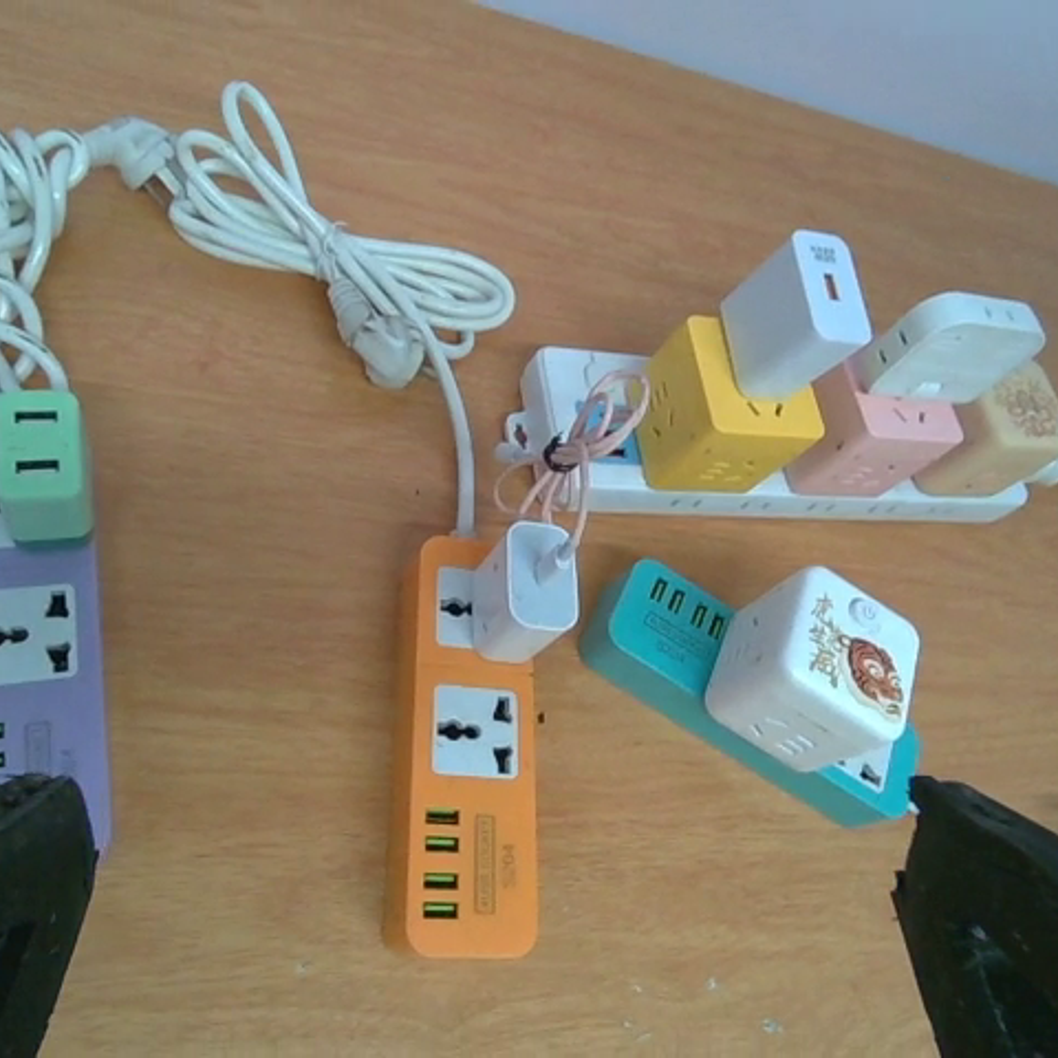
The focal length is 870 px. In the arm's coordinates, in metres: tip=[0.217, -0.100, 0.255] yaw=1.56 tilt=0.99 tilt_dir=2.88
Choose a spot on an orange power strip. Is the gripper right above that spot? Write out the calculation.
Orange power strip: at (459, 902)
Going straight down, the gripper lands at: (243, 930)
Gap right in the picture ~ 0.069 m
Gap up in the picture ~ 0.011 m
Picture right, in the arm's axes = (cos(yaw), sin(yaw)) = (cos(1.56), sin(1.56)) = (0.011, 1.000)
Picture up, in the arm's axes = (-sin(yaw), cos(yaw)) = (-1.000, 0.011)
Move = gap right * picture right + gap up * picture up = 0.069 * (0.011, 1.000) + 0.011 * (-1.000, 0.011) = (-0.010, 0.069) m
Goal = tip + move = (0.217, -0.100) + (-0.010, 0.069) = (0.207, -0.031) m
Distance to move = sqrt((-0.010)**2 + 0.069**2) = 0.070 m
Lined up (within 0.02 m)? 0.070 >= 0.02, so no
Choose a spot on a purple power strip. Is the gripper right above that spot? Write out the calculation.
Purple power strip: at (18, 721)
Going straight down, the gripper lands at: (243, 930)
Gap right in the picture ~ -0.084 m
Gap up in the picture ~ 0.058 m
Picture right, in the arm's axes = (cos(yaw), sin(yaw)) = (cos(1.56), sin(1.56)) = (0.011, 1.000)
Picture up, in the arm's axes = (-sin(yaw), cos(yaw)) = (-1.000, 0.011)
Move = gap right * picture right + gap up * picture up = -0.084 * (0.011, 1.000) + 0.058 * (-1.000, 0.011) = (-0.059, -0.083) m
Goal = tip + move = (0.217, -0.100) + (-0.059, -0.083) = (0.158, -0.183) m
Distance to move = sqrt((-0.059)**2 + (-0.083)**2) = 0.102 m
Lined up (within 0.02 m)? 0.102 >= 0.02, so no
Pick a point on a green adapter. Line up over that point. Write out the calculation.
Green adapter: at (38, 428)
Going straight down, the gripper lands at: (243, 930)
Gap right in the picture ~ -0.094 m
Gap up in the picture ~ 0.141 m
Picture right, in the arm's axes = (cos(yaw), sin(yaw)) = (cos(1.56), sin(1.56)) = (0.011, 1.000)
Picture up, in the arm's axes = (-sin(yaw), cos(yaw)) = (-1.000, 0.011)
Move = gap right * picture right + gap up * picture up = -0.094 * (0.011, 1.000) + 0.141 * (-1.000, 0.011) = (-0.142, -0.092) m
Goal = tip + move = (0.217, -0.100) + (-0.142, -0.092) = (0.075, -0.192) m
Distance to move = sqrt((-0.142)**2 + (-0.092)**2) = 0.169 m
Lined up before the move (within 0.02 m)? 0.169 >= 0.02, so no
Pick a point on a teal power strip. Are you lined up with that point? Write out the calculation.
Teal power strip: at (655, 629)
Going straight down, the gripper lands at: (243, 930)
Gap right in the picture ~ 0.154 m
Gap up in the picture ~ 0.124 m
Picture right, in the arm's axes = (cos(yaw), sin(yaw)) = (cos(1.56), sin(1.56)) = (0.011, 1.000)
Picture up, in the arm's axes = (-sin(yaw), cos(yaw)) = (-1.000, 0.011)
Move = gap right * picture right + gap up * picture up = 0.154 * (0.011, 1.000) + 0.124 * (-1.000, 0.011) = (-0.122, 0.155) m
Goal = tip + move = (0.217, -0.100) + (-0.122, 0.155) = (0.095, 0.055) m
Distance to move = sqrt((-0.122)**2 + 0.155**2) = 0.197 m
Lined up (within 0.02 m)? 0.197 >= 0.02, so no
